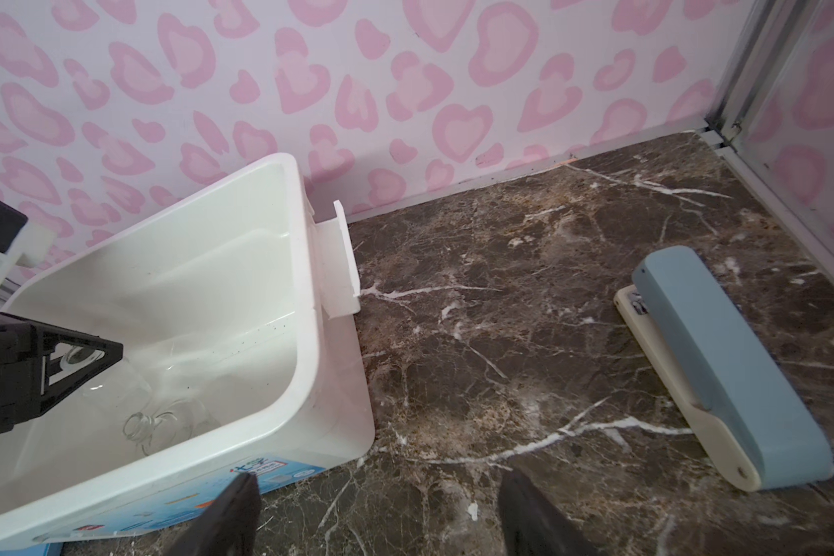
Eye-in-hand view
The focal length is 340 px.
### How far to go forward till I'm level with the blue stapler at (758, 431) (m)? Digits only.
0.076

### What distance is the white bin at (221, 288) from the camera at (m)? Digits only.
0.383

### For the blue stapler at (758, 431), what's the left/right correction for the gripper (m)? Digits only. Positive means left.
-0.223

